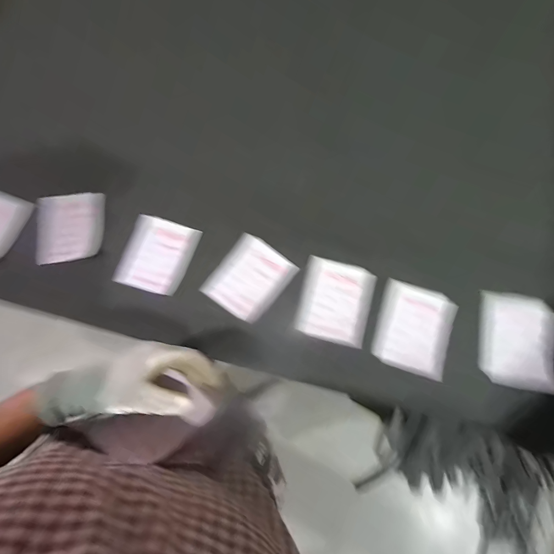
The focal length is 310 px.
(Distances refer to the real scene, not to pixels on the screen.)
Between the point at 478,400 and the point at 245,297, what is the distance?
330mm

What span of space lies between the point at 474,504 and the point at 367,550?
0.455 metres

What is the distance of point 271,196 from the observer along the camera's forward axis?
0.529 m

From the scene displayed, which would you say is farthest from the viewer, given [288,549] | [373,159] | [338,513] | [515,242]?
[338,513]

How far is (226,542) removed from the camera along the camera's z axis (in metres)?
0.226

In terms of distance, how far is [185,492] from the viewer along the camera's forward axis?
25.7 cm

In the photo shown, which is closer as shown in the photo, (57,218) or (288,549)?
(288,549)

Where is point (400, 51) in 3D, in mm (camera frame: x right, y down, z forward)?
(177, -326, 459)

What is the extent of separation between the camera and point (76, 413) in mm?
291

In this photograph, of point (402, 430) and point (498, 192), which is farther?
point (402, 430)

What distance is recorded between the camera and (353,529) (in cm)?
117.2

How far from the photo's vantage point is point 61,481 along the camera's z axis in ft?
0.693

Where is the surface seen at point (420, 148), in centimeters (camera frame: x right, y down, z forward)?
(22.4, -20.2, 49.9)

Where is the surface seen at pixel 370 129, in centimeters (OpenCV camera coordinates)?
(15.0, -23.6, 50.8)

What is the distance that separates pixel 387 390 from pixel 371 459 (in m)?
0.919

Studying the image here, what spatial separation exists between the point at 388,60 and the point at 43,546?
24.86 inches

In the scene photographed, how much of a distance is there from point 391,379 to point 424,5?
20.97 inches

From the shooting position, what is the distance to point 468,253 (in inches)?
18.52

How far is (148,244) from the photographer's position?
1.467ft

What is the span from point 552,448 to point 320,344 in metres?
0.327

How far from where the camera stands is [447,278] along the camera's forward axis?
48.3 centimetres

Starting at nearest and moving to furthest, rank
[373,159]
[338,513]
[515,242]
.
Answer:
[515,242], [373,159], [338,513]

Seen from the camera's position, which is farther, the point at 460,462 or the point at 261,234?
the point at 460,462
